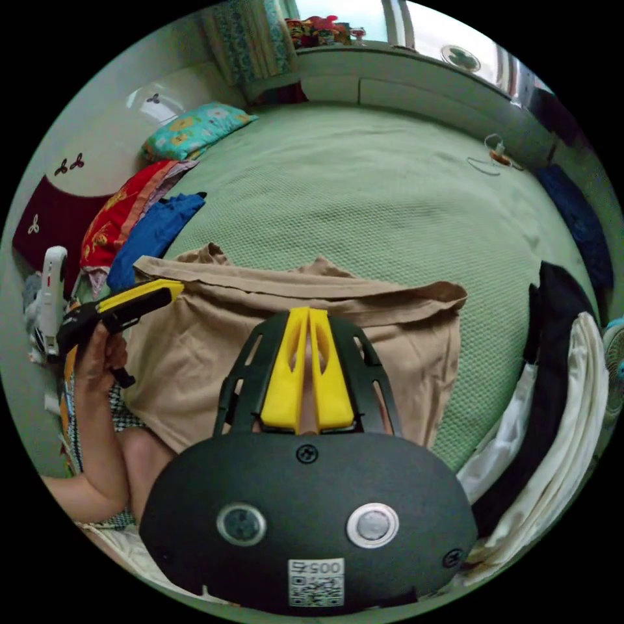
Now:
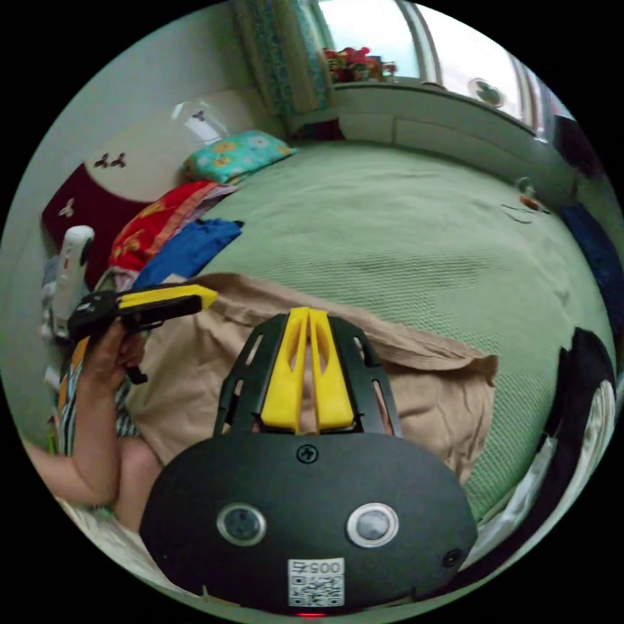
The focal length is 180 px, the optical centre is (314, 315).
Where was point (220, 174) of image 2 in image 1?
[179, 151]
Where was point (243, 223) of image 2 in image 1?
[206, 194]
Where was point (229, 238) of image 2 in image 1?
[193, 210]
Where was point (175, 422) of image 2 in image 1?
[167, 395]
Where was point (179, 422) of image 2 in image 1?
[171, 394]
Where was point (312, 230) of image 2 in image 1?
[273, 189]
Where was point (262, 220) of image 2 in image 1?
[224, 187]
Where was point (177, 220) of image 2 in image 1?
[140, 205]
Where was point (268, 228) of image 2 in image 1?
[230, 194]
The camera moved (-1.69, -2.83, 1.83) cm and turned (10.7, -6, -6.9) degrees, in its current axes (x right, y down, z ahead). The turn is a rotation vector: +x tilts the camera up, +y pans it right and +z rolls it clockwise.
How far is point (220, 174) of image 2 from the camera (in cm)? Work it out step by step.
In image 1: (179, 151)
Lens distortion: too large to triangulate
Depth by eye ≈ 62.0 cm
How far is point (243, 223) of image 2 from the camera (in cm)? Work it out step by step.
In image 1: (206, 194)
Lens distortion: too large to triangulate
Depth by eye ≈ 43.9 cm
